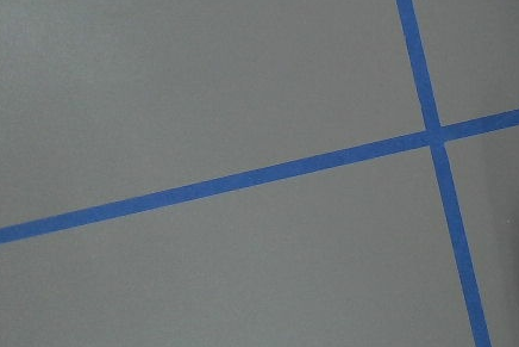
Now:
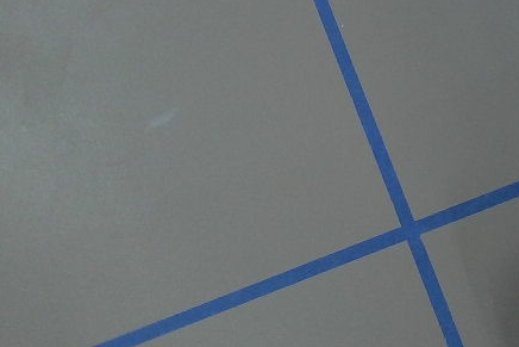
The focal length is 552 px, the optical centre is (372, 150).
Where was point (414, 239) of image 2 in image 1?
[438, 145]
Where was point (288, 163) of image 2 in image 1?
[311, 44]
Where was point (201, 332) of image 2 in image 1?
[197, 210]
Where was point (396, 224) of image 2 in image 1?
[421, 127]
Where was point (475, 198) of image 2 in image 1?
[510, 112]
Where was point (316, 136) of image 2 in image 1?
[346, 18]
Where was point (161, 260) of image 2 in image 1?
[159, 129]
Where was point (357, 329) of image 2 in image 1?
[363, 230]
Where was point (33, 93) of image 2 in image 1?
out of view
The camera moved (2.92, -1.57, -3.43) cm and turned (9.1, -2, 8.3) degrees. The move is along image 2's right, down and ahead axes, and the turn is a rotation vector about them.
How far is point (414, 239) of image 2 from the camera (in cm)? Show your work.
In image 1: (438, 145)
Lens distortion: small
With the camera's turn undone = (438, 145) rotated by (-9.1, 2, -8.3) degrees = (463, 222)
Parallax in x = 463 - 414 = 49 px
Pixels from centre = 463 - 372 = 91 px
Depth = (focal length × move right - pixels from centre × move ahead) / parallax = (552 × 2.92 - 91 × (-3.43)) / 49 = (1611.84 - (-312.13)) / 49 = 1923.97 / 49 = 39.3 cm
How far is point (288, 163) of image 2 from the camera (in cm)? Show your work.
In image 1: (311, 44)
Lens distortion: small
With the camera's turn undone = (311, 44) rotated by (-9.1, 2, -8.3) degrees = (323, 141)
Parallax in x = 323 - 288 = 35 px
Pixels from centre = 323 - 372 = -49 px
Depth = (focal length × move right - pixels from centre × move ahead) / parallax = (552 × 2.92 - (-49) × (-3.43)) / 35 = (1611.84 - 168.07) / 35 = 1443.77 / 35 = 41.3 cm
